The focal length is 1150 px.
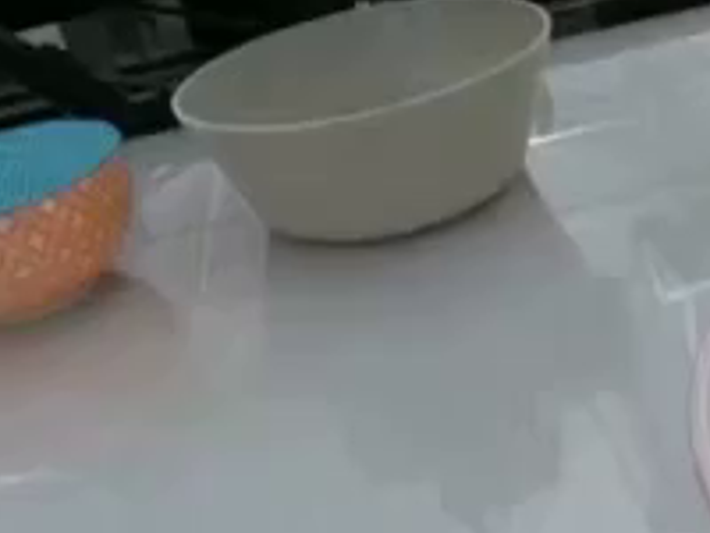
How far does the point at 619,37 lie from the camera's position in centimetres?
77.6

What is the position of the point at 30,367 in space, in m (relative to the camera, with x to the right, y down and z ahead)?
(-0.134, 0.044, 0.501)

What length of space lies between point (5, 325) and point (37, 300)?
36 mm

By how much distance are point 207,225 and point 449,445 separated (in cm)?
26.7

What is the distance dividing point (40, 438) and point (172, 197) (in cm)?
23.9

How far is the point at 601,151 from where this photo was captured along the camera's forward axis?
22.86 inches

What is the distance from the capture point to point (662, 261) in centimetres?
45.3

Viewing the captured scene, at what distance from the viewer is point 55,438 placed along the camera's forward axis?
435mm

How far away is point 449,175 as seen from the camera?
505 mm

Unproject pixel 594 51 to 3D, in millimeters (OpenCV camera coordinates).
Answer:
(157, -137, 750)

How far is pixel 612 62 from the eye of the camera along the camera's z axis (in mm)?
726

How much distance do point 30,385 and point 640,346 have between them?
250mm

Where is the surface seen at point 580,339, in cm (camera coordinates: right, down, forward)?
(8.3, 2.7, 41.3)

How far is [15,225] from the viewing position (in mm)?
498

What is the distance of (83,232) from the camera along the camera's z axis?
519 millimetres

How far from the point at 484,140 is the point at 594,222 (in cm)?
6.0

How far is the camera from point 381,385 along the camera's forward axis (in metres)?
0.417
